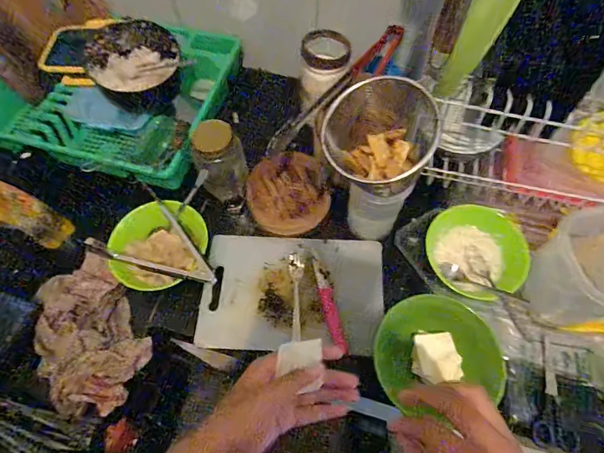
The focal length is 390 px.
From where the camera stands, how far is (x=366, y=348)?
23.34 inches

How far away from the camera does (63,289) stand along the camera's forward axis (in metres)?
0.621

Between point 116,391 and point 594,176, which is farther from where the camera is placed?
point 594,176

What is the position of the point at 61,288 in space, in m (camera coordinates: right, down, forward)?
(-0.378, 0.097, 0.623)

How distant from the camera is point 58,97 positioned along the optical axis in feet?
2.499

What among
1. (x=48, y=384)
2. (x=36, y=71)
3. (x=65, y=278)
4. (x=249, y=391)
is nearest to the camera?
(x=249, y=391)

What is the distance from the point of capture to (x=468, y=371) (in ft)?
1.806

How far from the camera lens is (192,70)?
75.4cm

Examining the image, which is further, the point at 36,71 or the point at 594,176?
the point at 36,71

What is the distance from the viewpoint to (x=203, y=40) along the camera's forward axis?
29.46 inches

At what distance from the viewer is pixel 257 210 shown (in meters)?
0.680

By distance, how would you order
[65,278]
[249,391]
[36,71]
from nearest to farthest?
[249,391] < [65,278] < [36,71]

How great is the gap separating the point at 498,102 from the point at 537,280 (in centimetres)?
29.6

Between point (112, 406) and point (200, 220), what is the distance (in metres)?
0.303

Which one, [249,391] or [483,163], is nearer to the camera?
[249,391]

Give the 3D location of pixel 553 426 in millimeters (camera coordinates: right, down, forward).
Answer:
(358, 285, 546)

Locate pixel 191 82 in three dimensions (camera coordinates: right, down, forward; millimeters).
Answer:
(-214, -280, 763)

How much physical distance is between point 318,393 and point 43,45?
2.652 feet

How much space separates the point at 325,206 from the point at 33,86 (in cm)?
62.1

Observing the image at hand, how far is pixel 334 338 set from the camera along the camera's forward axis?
600 mm

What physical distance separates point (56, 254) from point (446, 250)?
2.063ft

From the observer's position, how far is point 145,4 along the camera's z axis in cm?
73.3

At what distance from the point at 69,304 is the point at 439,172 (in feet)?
2.113
